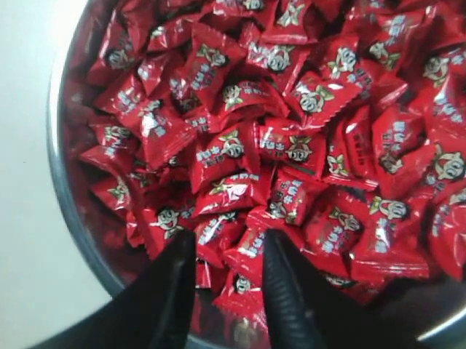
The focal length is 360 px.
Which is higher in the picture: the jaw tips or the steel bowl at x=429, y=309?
the jaw tips
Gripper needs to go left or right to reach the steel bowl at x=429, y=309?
right
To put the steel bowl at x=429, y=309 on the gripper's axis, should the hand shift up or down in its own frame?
down
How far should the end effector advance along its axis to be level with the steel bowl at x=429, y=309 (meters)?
0.005 m
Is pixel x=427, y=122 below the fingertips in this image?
no
